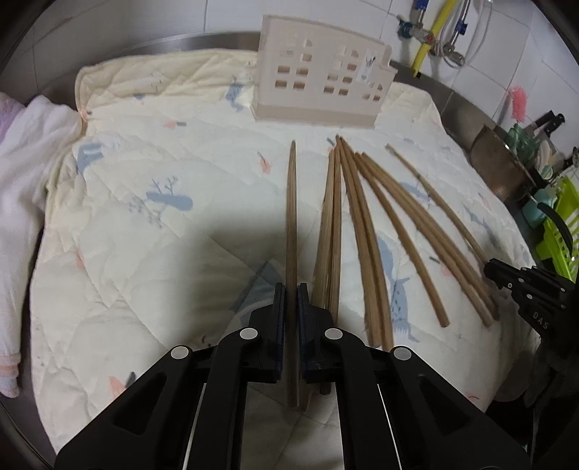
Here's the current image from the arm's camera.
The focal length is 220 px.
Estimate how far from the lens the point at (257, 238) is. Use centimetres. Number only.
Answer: 16.0
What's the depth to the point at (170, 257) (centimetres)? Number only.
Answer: 13.7
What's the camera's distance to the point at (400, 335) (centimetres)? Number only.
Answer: 13.1
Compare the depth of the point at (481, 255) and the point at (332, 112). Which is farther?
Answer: point at (332, 112)
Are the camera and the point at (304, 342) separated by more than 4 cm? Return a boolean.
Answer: true
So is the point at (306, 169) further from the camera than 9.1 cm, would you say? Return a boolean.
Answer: true
